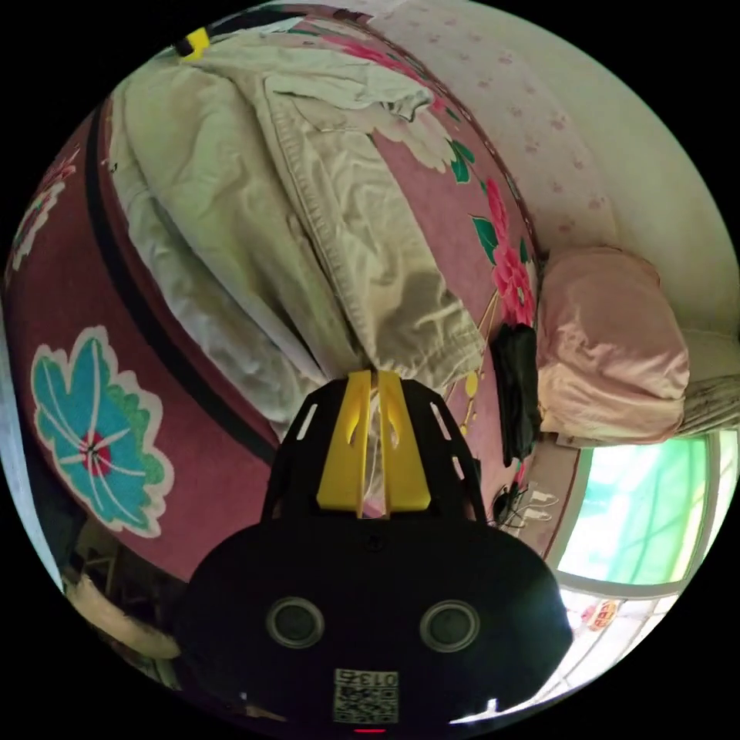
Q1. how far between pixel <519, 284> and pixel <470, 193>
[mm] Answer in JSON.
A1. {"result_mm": 418}

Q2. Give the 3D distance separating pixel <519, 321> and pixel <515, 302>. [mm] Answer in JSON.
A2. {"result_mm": 76}

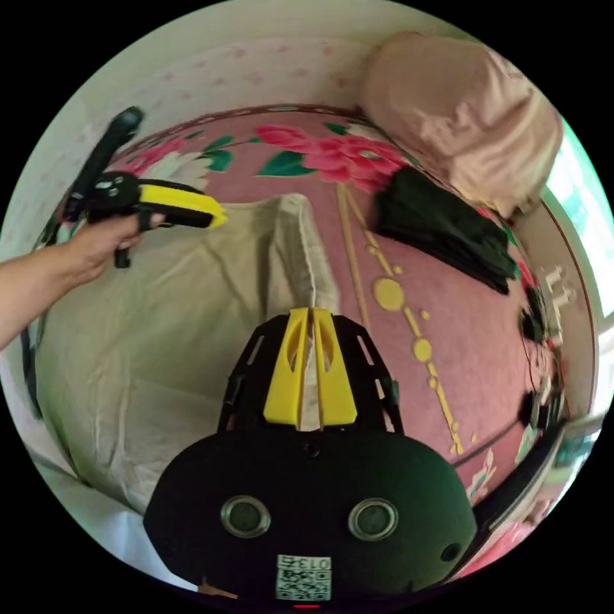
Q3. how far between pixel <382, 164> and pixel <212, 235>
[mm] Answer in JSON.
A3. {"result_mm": 590}

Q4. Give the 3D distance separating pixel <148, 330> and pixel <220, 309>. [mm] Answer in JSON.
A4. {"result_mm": 139}

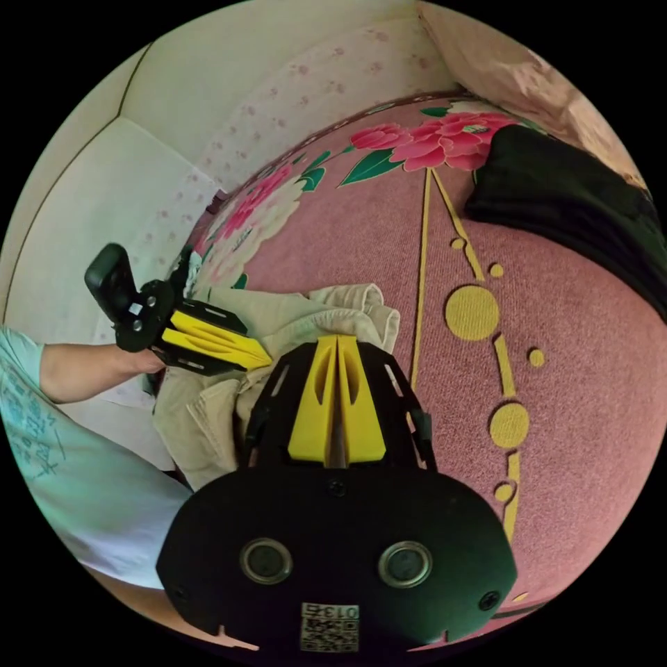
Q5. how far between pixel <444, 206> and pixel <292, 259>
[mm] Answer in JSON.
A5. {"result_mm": 289}

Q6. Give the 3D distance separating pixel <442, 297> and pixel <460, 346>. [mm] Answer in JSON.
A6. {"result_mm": 57}

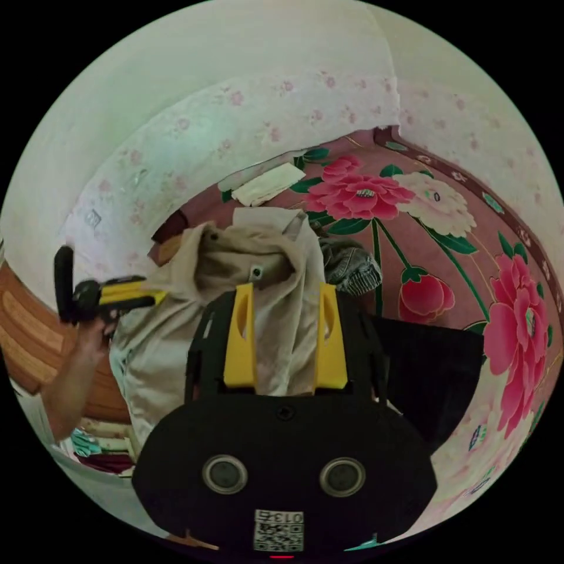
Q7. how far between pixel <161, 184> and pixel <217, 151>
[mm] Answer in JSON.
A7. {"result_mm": 399}

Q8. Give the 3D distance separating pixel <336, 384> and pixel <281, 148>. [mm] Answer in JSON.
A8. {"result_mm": 1243}

